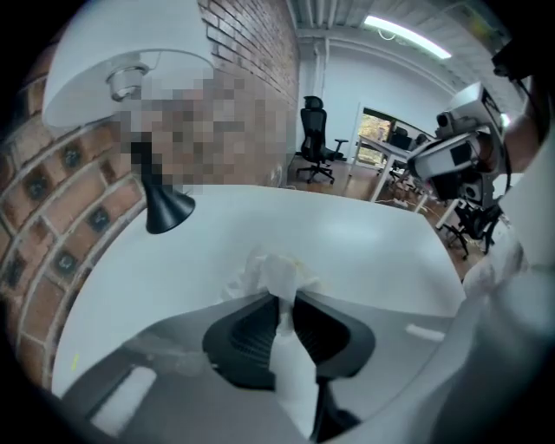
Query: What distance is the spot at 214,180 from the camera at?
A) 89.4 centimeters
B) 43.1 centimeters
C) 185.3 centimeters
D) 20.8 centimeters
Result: B
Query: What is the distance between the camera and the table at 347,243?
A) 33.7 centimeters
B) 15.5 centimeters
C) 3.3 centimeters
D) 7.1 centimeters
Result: B
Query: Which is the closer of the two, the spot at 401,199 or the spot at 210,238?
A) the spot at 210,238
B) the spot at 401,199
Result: A
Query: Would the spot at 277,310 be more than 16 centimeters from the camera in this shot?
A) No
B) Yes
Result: A
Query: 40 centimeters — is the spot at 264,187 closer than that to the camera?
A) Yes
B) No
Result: A
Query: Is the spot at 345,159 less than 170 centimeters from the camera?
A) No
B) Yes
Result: A
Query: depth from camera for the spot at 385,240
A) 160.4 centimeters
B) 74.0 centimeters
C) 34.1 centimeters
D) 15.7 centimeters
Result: D
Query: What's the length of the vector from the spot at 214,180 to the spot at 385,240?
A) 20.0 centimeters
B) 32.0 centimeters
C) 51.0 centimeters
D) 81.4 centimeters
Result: C
